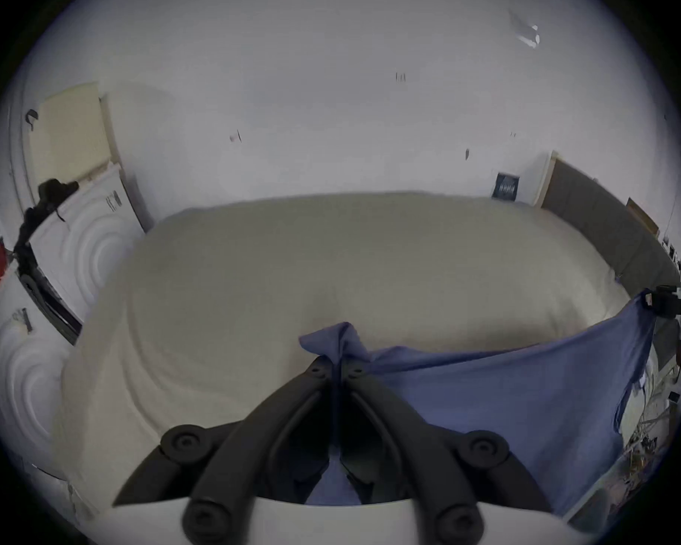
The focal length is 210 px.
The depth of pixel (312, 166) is 770mm.
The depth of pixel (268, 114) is 611mm.
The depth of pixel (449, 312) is 364mm.
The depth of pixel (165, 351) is 298mm.
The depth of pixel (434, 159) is 761mm.
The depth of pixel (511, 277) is 421mm.
